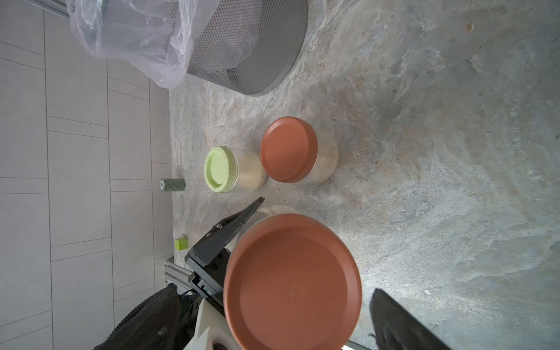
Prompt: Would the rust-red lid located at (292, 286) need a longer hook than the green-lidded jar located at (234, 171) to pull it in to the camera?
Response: no

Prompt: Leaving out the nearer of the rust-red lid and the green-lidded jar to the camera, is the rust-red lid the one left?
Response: no

